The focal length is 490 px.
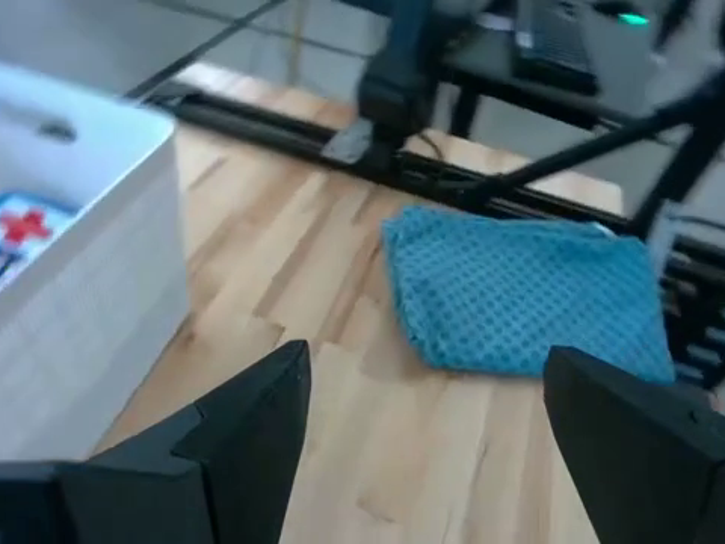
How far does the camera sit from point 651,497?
6.8 centimetres

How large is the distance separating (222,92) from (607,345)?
0.689m

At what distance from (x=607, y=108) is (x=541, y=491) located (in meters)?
0.665

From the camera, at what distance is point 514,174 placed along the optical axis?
64.5cm

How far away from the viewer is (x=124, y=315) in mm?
392

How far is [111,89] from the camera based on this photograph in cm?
243.0

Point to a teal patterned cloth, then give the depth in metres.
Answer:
(523, 287), 0.552 metres

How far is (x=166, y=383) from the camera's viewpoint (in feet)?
1.529

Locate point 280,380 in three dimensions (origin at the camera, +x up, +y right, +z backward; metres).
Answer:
(-0.019, -0.014, -0.085)

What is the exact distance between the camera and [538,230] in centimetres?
59.7

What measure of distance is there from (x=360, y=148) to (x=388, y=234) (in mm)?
166

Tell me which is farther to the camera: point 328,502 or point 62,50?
point 62,50

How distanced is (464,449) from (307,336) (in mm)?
193

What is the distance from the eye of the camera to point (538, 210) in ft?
2.199

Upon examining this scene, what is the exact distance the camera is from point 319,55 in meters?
2.955

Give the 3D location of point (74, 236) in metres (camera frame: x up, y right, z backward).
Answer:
(0.022, -0.174, -0.303)

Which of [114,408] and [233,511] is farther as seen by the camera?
[114,408]

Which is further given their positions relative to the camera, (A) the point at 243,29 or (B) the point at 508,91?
(A) the point at 243,29
